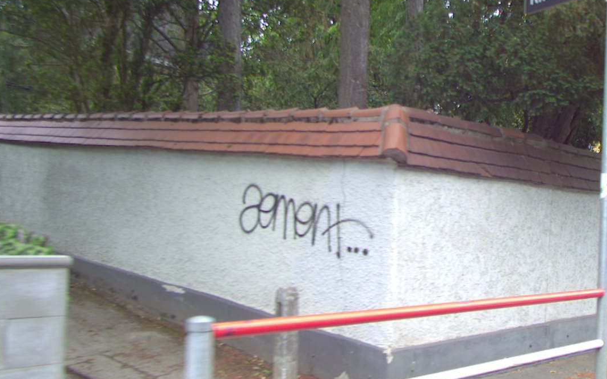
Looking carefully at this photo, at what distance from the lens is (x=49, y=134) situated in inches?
329

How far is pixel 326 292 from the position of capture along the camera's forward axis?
4761 millimetres

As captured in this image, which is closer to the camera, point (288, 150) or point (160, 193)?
point (288, 150)

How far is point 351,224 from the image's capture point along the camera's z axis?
4596 millimetres

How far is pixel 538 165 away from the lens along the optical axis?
537cm

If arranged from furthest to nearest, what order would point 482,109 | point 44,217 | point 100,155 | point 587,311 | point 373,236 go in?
point 44,217
point 100,155
point 587,311
point 482,109
point 373,236

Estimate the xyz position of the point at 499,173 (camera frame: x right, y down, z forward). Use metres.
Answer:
(1.78, -0.15, 4.96)

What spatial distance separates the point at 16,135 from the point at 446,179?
704 cm

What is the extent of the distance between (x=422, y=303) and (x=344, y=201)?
3.37 ft

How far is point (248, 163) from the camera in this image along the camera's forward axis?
5.52 m

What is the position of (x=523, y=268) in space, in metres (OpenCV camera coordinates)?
(2.14, 0.74, 5.25)

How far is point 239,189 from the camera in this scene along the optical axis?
5.61m

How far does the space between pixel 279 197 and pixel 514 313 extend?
8.10ft

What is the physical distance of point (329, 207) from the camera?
4.75m

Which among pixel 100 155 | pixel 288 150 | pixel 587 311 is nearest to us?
pixel 288 150

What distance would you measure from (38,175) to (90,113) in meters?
1.45

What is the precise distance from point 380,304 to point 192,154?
2800mm

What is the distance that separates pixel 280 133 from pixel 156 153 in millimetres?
2020

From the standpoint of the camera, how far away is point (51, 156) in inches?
336

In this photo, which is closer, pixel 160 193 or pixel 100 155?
pixel 160 193

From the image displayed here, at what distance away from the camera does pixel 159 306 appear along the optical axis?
649 cm

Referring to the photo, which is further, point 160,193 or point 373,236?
point 160,193

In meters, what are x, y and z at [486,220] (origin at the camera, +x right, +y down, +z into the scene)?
(1.65, 0.27, 4.92)
